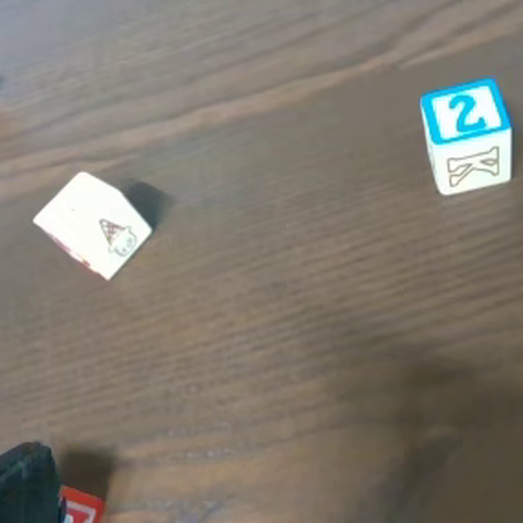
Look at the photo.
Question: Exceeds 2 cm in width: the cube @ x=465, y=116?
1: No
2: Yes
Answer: 2: Yes

